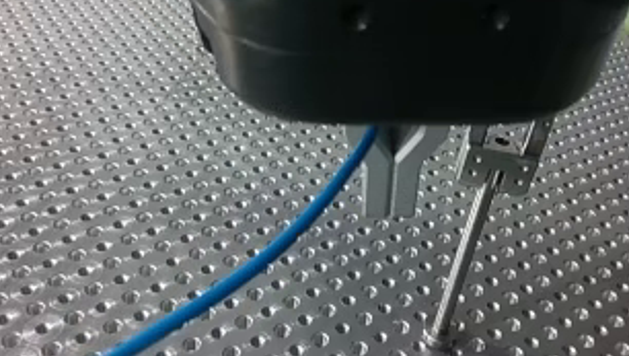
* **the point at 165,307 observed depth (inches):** 13
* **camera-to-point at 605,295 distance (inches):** 15
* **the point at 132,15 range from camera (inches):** 24
